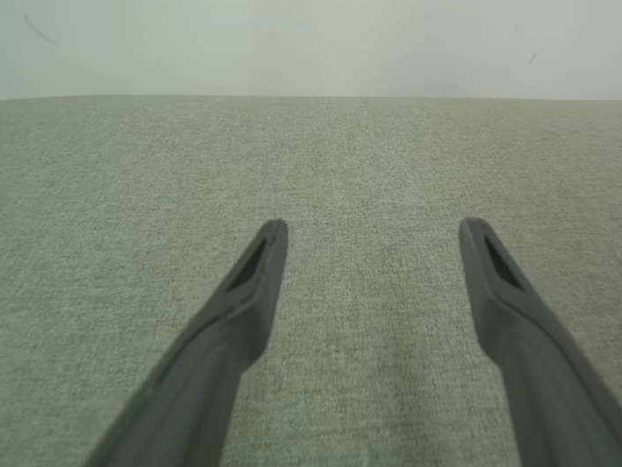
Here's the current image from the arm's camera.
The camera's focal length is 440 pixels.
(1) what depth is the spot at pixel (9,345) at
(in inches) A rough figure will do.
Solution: 6 in
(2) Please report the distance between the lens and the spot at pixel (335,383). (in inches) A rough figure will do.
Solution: 5 in
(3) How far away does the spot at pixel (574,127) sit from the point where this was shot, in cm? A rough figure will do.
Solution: 29 cm
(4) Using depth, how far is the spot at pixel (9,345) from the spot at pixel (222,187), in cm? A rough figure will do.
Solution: 11 cm
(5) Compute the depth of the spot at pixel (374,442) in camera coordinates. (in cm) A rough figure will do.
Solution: 12 cm
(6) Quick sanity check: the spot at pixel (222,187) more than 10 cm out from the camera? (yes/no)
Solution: yes
